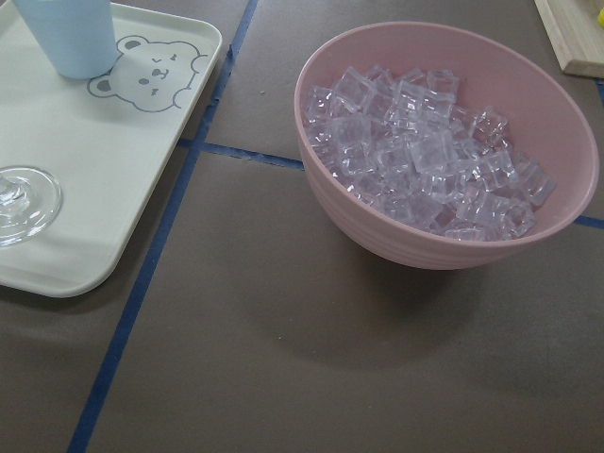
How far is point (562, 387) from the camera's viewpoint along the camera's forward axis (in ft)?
0.97

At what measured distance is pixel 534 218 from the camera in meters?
0.30

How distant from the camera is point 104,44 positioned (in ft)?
1.27

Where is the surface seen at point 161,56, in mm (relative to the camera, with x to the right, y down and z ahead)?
(-137, -169, 429)

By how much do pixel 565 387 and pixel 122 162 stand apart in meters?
0.37

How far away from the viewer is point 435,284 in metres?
0.33

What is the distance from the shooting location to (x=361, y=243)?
0.28 metres

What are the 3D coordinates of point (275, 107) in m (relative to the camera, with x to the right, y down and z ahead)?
(-0.026, -0.114, 0.411)

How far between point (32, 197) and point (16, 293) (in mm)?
76

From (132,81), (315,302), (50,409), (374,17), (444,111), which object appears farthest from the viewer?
(374,17)

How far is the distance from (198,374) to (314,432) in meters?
0.08

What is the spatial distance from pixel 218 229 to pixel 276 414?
0.457 feet

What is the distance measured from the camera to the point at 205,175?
0.36 m

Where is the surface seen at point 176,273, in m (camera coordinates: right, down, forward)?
(-0.089, 0.031, 0.311)

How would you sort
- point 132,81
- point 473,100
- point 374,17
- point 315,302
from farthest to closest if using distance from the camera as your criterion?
point 374,17, point 132,81, point 473,100, point 315,302

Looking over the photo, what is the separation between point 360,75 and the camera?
321 mm

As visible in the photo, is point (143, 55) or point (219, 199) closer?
point (219, 199)

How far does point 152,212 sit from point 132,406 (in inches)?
5.51

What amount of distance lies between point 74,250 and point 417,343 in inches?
9.80

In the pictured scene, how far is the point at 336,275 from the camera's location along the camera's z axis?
0.32 m

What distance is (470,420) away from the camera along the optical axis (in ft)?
0.91

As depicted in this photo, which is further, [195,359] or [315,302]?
[315,302]

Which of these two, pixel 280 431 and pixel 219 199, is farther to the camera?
pixel 219 199
